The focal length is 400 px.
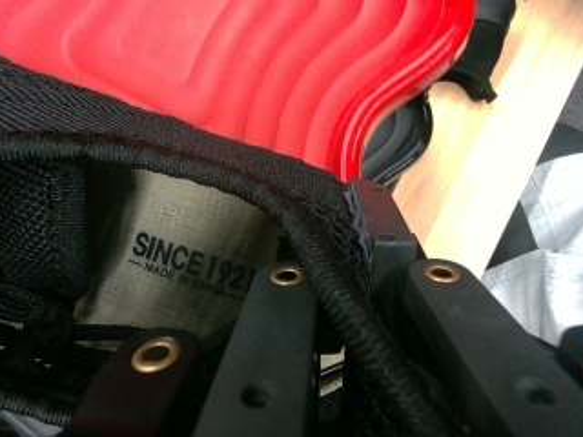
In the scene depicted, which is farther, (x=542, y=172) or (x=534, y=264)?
(x=542, y=172)

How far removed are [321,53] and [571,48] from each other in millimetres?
468

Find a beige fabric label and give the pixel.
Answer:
[192, 250]

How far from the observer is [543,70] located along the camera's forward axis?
51.4 cm

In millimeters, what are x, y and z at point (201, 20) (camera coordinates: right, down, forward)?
(-51, -113, 228)

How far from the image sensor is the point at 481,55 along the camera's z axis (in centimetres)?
48.9

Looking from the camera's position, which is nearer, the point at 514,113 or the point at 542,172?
the point at 514,113

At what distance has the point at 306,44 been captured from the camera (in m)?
0.237

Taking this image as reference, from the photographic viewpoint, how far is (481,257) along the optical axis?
1.646 ft

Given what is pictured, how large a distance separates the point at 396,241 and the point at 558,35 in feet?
1.987

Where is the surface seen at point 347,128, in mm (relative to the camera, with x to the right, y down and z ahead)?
(35, -56, 243)

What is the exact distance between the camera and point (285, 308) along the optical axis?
0.233 ft

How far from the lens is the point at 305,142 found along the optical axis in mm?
249

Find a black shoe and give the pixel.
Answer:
[37,164]

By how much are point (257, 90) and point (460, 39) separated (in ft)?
0.421

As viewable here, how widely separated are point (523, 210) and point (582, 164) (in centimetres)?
10.0

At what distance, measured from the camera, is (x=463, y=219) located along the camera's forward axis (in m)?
0.513

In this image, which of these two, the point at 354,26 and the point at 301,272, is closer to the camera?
the point at 301,272

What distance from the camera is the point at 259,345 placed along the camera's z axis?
0.063 meters
